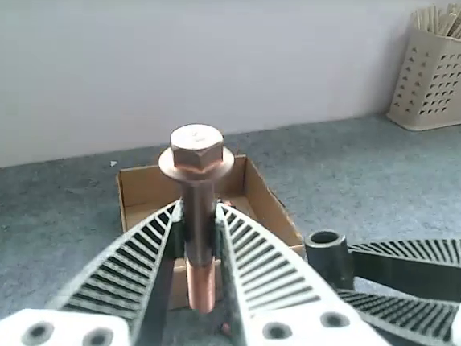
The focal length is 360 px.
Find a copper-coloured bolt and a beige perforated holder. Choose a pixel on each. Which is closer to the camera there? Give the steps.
Copper-coloured bolt: pixel (195, 153), depth: about 9.8 cm
Beige perforated holder: pixel (432, 79), depth: about 57.5 cm
Compare the depths: 9.8 < 57.5
Closer to the camera: copper-coloured bolt
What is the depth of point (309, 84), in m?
0.588
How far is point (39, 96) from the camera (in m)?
0.448
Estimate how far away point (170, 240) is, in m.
0.112
